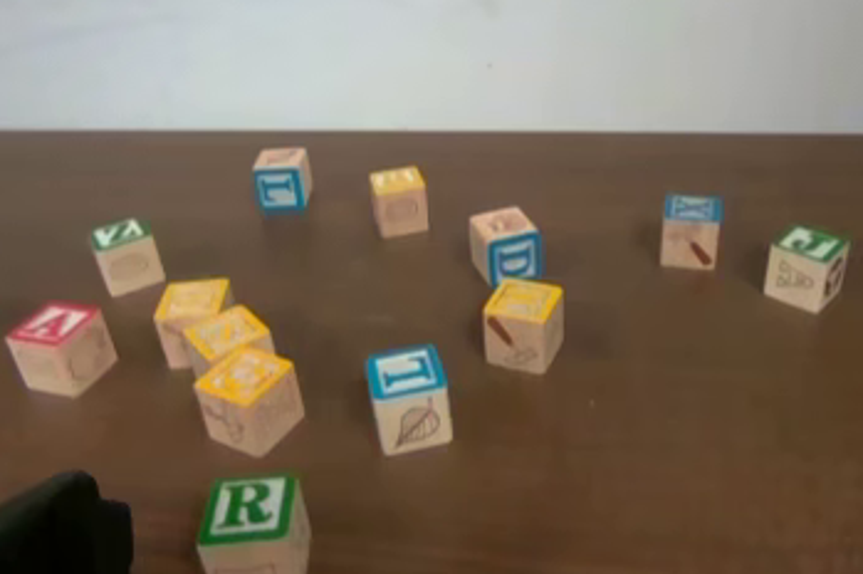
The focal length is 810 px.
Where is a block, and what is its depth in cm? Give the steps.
Location: (255, 515)
Endpoints: (198, 544), (311, 534)
Apparent span = sqrt((311 - 198)**2 + (544 - 534)**2) = 113 px
Actual span ~ 3.8 cm
Depth = focal length * actual span / apparent span = 810 * 3.8 / 113 = 27.2 cm
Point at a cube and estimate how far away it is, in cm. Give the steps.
Location: (404, 374)
Endpoints: (401, 349), (420, 448)
Apparent span = sqrt((420 - 401)**2 + (448 - 349)**2) = 101 px
Actual span ~ 4.2 cm
Depth = focal length * actual span / apparent span = 810 * 4.2 / 101 = 33.7 cm
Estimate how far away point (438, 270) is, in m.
0.46
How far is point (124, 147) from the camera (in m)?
0.64
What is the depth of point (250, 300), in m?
0.44
